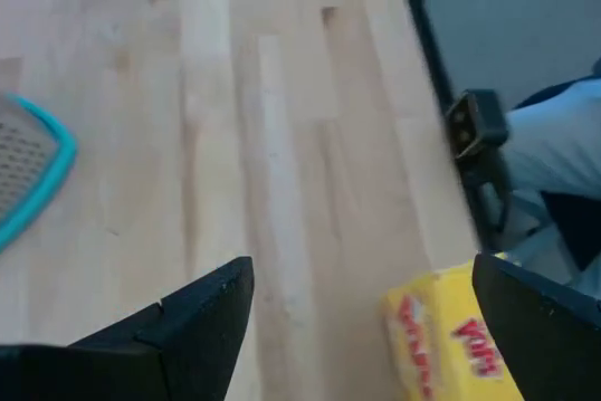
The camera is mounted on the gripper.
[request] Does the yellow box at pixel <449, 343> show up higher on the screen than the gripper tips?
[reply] No
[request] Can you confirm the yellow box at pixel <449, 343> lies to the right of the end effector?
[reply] Yes
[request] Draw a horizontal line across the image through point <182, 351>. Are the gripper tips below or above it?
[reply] Above
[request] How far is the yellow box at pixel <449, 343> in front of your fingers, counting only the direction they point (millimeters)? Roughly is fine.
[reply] ~29 mm
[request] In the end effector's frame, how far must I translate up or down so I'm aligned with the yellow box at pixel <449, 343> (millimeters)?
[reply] 54 mm down
